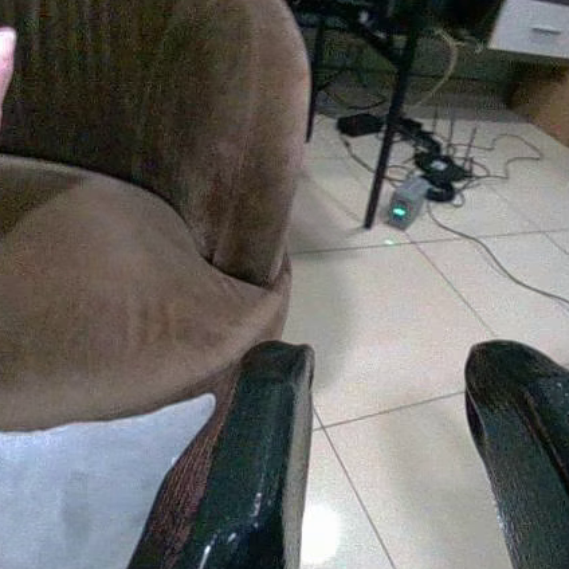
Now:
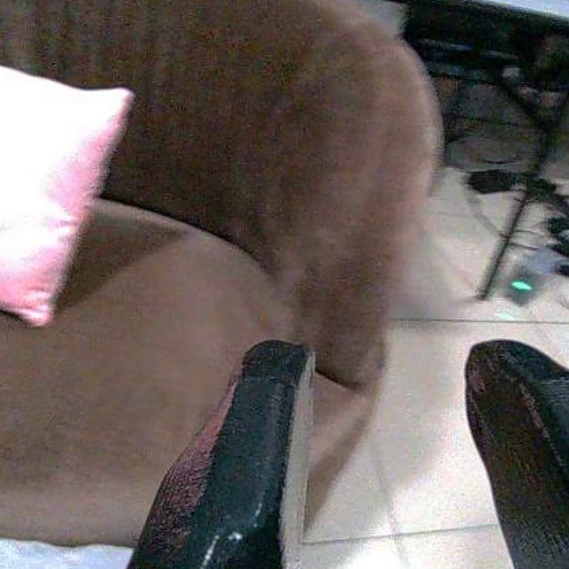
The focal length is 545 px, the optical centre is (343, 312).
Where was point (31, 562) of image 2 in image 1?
[18, 441]
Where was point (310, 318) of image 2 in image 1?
[220, 225]
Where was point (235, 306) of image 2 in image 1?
[149, 232]
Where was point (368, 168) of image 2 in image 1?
[253, 88]
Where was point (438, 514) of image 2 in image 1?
[354, 405]
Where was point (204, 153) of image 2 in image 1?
[93, 97]
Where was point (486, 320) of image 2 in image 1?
[374, 245]
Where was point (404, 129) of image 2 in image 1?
[279, 53]
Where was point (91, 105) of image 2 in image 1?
out of view
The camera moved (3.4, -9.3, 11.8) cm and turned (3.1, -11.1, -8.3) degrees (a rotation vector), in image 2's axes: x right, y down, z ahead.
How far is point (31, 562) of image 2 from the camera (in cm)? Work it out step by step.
In image 1: (18, 441)
Lens distortion: small
With the camera's turn undone = (18, 441) rotated by (-3.1, 11.1, 8.3) degrees = (129, 422)
Parallax in y = 422 - 562 = -140 px
Pixels from centre = 422 - 312 = 110 px
Depth = (focal length * move down - pixels from centre * move ahead) / parallax = (545 * (-9.3) - 110 * 11.8) / (-140) = (-5068.5 - 1298) / (-140) = -6366.5 / (-140) = 45.5 cm
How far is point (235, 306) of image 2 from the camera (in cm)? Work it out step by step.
In image 1: (149, 232)
Lens distortion: small
With the camera's turn undone = (149, 232) rotated by (-3.1, 11.1, 8.3) degrees = (273, 247)
Parallax in y = 247 - 306 = -59 px
Pixels from centre = 247 - 312 = -65 px
Depth = (focal length * move down - pixels from centre * move ahead) / parallax = (545 * (-9.3) - (-65) * 11.8) / (-59) = (-5068.5 - (-767)) / (-59) = -4301.5 / (-59) = 72.9 cm
